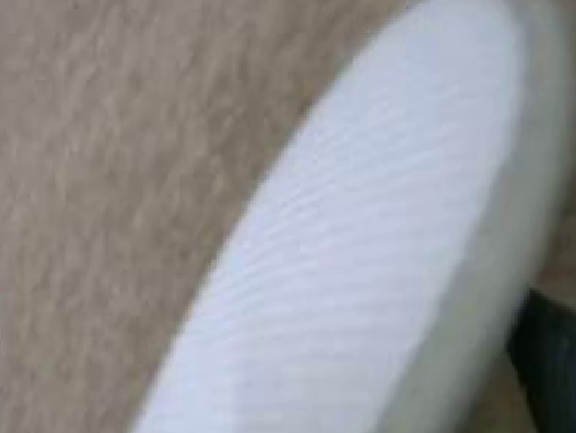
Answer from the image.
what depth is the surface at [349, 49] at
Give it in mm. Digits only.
216
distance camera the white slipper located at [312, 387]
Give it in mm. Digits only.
145
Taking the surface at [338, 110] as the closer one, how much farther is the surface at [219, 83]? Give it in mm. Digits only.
69
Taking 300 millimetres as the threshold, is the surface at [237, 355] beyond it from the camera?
nope
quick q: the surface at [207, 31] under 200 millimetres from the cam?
nope
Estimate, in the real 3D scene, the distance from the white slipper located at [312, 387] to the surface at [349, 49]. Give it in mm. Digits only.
95
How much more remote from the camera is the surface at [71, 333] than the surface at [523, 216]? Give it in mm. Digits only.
142
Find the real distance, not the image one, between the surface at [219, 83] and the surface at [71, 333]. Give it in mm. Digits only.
91
